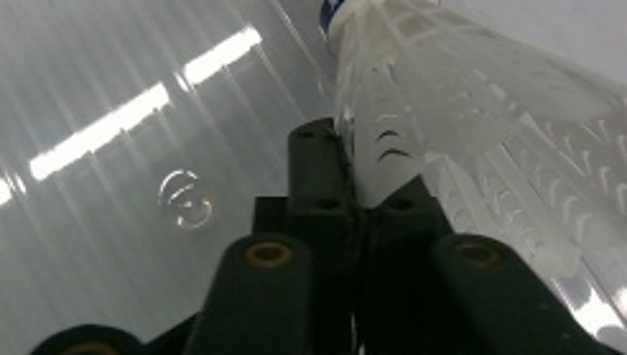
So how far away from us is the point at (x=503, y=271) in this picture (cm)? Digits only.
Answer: 7.3
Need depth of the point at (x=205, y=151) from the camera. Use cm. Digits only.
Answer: 14.6
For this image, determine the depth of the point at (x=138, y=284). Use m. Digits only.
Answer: 0.142
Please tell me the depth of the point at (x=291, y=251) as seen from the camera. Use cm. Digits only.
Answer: 7.7
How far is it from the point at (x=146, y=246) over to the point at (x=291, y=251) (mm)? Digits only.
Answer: 78
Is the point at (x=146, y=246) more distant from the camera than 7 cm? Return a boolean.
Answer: True
